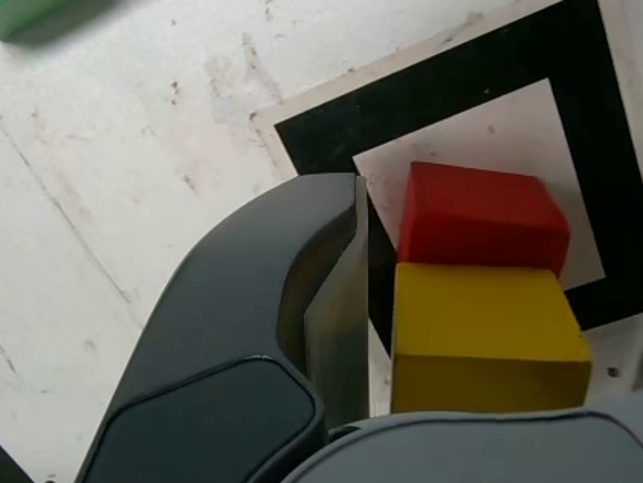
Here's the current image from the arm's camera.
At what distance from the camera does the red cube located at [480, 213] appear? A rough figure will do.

15 centimetres

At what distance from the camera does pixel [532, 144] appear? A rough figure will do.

18 centimetres

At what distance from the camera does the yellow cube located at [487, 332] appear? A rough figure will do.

13 centimetres

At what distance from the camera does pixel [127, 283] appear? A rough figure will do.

21 centimetres

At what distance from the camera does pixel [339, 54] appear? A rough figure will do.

17 centimetres

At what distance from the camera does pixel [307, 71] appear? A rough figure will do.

18 centimetres

